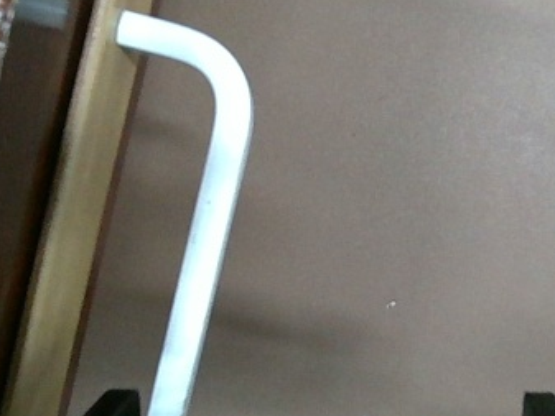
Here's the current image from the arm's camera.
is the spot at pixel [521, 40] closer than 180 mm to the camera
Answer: No
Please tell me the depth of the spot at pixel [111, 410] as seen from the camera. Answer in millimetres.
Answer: Around 150 mm
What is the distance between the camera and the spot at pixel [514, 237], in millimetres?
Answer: Around 275 mm
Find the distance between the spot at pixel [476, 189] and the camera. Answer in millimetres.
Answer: Around 275 mm
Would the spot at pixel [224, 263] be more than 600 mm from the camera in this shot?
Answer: No
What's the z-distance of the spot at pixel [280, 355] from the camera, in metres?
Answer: Around 0.29 m
